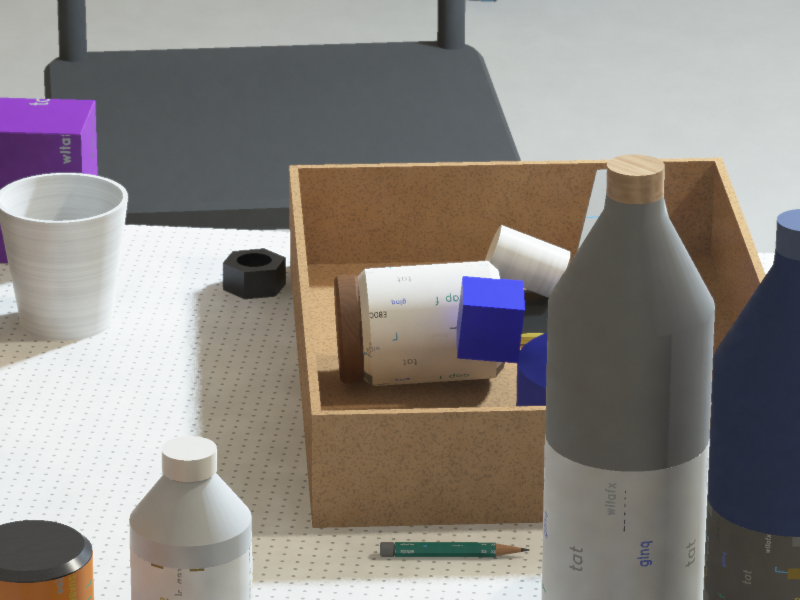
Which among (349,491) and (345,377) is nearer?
(349,491)

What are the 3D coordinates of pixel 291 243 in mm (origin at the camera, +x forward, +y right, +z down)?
(2578, -74, -39)

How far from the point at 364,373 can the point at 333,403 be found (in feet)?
0.091

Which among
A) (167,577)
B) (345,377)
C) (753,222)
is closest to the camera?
(167,577)

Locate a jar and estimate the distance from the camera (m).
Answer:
(405, 325), 2.392 m

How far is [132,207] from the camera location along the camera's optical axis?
3.408 metres

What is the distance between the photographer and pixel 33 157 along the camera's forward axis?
259.1 cm

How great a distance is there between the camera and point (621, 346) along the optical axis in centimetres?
195.3

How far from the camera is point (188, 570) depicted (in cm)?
203.3

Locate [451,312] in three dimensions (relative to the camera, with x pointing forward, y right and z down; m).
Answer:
(2.394, 0.033, 0.008)

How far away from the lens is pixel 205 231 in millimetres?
2680

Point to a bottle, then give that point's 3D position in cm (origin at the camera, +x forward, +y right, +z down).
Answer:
(190, 531), at (202.9, -11.3, 12.5)

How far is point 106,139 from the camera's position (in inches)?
140.02

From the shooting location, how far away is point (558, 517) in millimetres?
2015

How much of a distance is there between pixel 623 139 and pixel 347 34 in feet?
1.747

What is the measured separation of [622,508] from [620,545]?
0.87 inches

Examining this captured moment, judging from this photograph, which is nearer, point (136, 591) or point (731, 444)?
point (731, 444)

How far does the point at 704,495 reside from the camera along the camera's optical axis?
6.628 feet

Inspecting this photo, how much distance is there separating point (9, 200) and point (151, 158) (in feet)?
3.282
